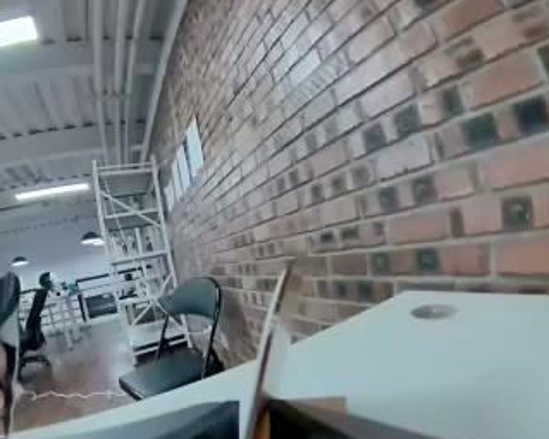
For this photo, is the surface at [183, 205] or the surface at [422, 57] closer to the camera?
The surface at [422, 57]
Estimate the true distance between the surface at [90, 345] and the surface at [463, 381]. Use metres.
4.01 metres
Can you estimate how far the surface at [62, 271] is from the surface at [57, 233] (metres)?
0.70 metres
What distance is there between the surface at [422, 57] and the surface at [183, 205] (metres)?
1.68 metres
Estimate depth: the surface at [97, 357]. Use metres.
2.35 metres
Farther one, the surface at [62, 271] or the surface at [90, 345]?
The surface at [62, 271]
